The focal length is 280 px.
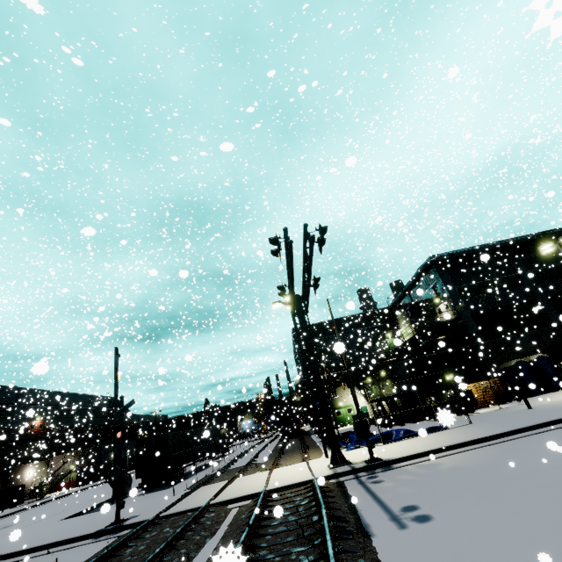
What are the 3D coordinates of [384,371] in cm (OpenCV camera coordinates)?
(1113, 971, 3031)

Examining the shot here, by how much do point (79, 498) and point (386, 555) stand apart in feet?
118

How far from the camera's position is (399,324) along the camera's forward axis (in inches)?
1715

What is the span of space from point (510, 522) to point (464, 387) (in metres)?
2.58

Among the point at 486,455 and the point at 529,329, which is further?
the point at 529,329

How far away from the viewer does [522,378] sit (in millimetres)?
23641

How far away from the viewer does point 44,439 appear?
4447 centimetres

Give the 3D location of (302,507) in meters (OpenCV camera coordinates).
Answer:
(0.69, 7.30, 9.07)

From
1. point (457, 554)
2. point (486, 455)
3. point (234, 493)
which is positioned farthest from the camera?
point (234, 493)

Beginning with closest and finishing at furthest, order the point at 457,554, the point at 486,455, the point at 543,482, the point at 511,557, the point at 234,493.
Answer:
the point at 511,557
the point at 457,554
the point at 543,482
the point at 486,455
the point at 234,493

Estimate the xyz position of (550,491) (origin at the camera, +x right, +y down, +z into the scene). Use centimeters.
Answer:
(614, 480, 641)

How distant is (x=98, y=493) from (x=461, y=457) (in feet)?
111

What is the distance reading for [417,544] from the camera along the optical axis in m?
5.50

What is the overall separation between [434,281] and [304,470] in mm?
25516

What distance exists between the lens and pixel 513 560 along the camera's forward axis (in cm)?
440

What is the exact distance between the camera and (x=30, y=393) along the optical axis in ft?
144

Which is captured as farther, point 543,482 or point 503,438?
point 503,438

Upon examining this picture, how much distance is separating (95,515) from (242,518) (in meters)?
11.7

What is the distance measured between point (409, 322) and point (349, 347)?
9339mm

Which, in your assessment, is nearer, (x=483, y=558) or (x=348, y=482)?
(x=483, y=558)

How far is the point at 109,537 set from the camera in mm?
11000

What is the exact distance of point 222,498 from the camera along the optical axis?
12094 mm

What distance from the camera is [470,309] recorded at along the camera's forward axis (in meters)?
28.4
